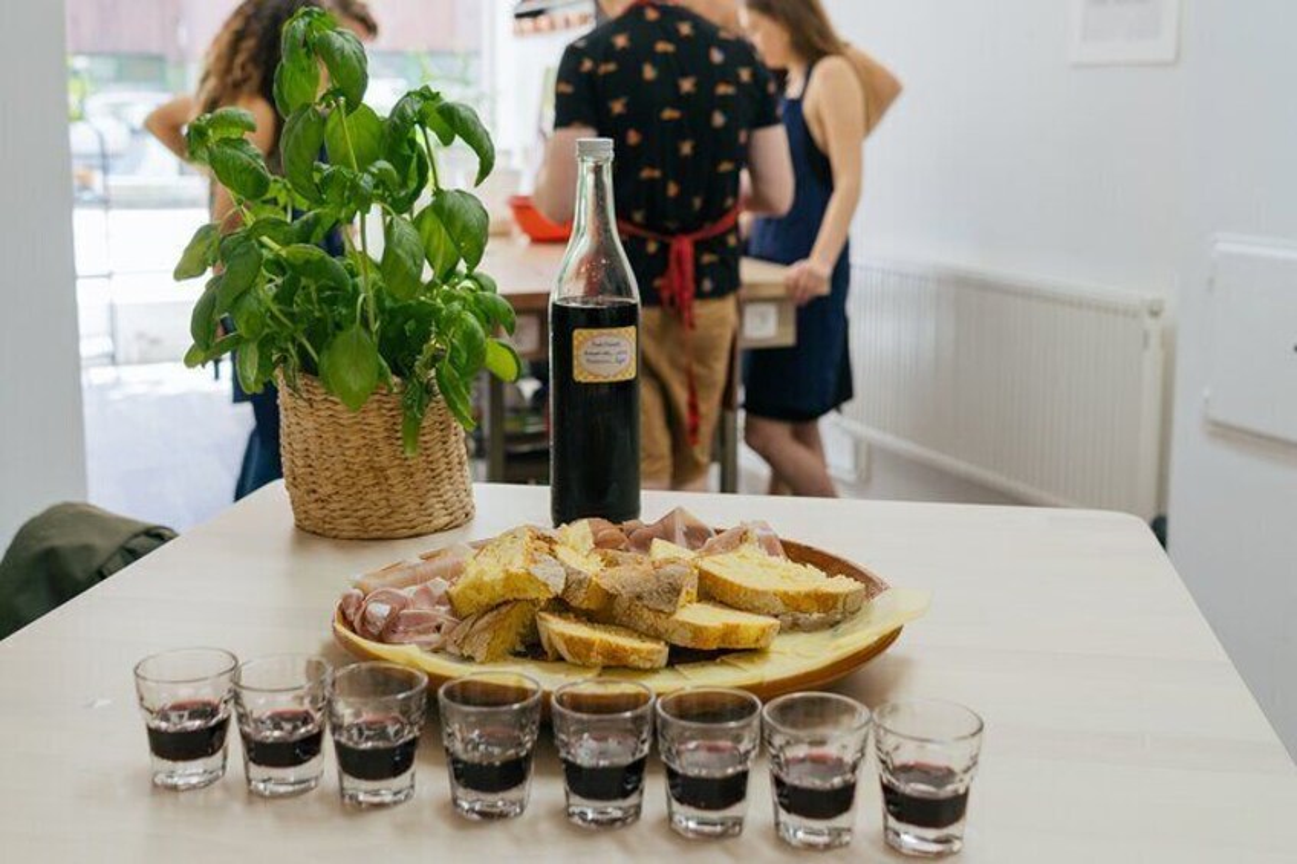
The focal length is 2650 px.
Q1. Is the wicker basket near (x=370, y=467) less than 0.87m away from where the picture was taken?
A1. No

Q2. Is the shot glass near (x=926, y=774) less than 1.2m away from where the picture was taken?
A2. No

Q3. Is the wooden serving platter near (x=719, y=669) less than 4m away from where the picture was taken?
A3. Yes

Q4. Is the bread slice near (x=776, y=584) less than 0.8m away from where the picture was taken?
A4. No

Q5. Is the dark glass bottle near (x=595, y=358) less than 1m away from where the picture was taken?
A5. No

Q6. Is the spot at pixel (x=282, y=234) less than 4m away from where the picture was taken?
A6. Yes

